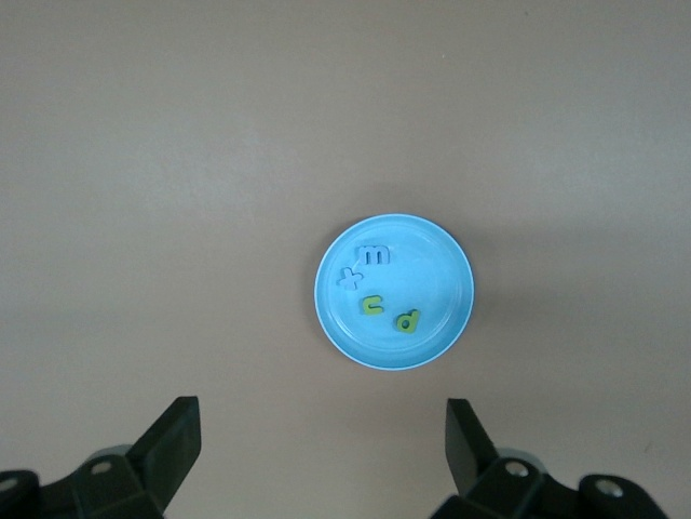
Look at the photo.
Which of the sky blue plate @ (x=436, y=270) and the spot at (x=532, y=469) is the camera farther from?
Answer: the sky blue plate @ (x=436, y=270)
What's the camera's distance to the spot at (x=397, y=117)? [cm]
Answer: 51.8 cm
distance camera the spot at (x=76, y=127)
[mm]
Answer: 514 mm
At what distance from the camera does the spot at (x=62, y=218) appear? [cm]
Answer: 53.0 cm
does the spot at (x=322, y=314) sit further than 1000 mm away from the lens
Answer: no
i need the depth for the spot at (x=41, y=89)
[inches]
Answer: 20.0 in
